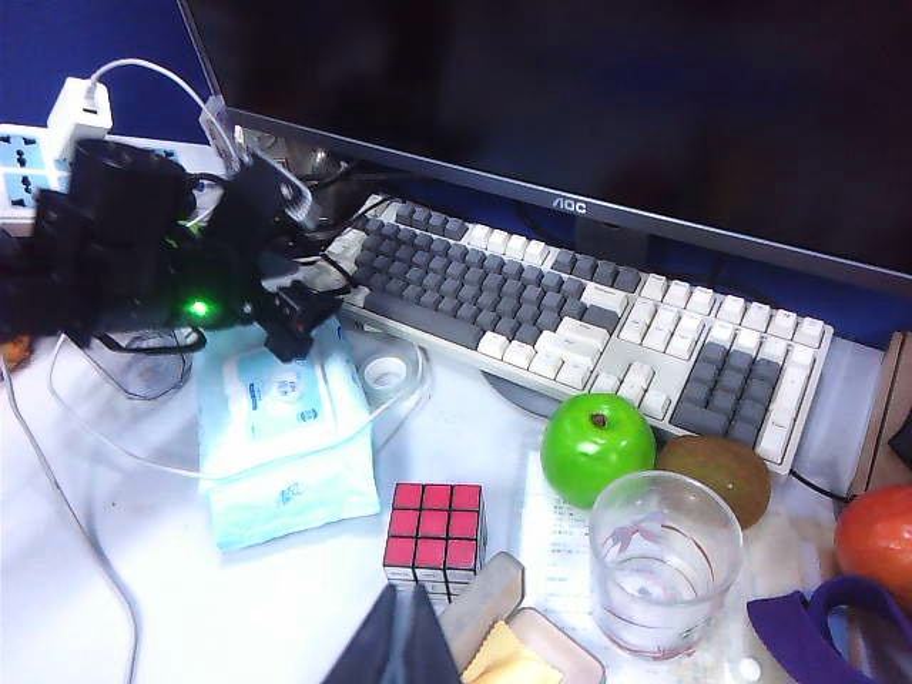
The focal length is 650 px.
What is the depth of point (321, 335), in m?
0.550
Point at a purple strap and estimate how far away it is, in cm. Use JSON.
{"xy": [790, 623], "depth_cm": 34.6}
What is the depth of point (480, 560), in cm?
42.4
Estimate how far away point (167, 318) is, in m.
0.424
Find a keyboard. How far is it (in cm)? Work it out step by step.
Pixel: (565, 324)
Edges: (334, 241), (811, 400)
Size in pixels = sqrt((811 - 334)^2 + (400 - 241)^2) = 503 px
Actual size: about 43.4 cm
Depth = focal length * actual size / size in pixels = 650 * 43.4 / 503 = 56.1 cm
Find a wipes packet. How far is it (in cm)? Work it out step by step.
Pixel: (289, 421)
Edges: (199, 442), (368, 424)
Size in pixels = sqrt((368 - 199)^2 + (442 - 424)^2) = 170 px
Actual size: about 12.8 cm
Depth = focal length * actual size / size in pixels = 650 * 12.8 / 170 = 48.9 cm
